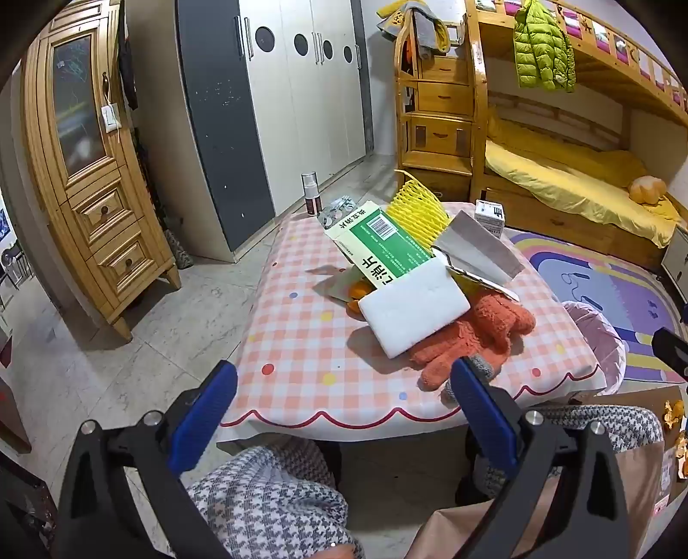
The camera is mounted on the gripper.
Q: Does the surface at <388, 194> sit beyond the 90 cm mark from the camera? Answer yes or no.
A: Yes.
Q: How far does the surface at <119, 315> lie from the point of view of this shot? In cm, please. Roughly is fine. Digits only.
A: 82
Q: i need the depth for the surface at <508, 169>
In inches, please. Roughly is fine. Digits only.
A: 44
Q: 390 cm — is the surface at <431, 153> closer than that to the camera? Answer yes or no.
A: Yes.
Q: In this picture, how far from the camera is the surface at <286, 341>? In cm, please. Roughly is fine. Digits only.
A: 31
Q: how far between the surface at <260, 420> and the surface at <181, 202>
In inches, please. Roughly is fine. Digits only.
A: 49
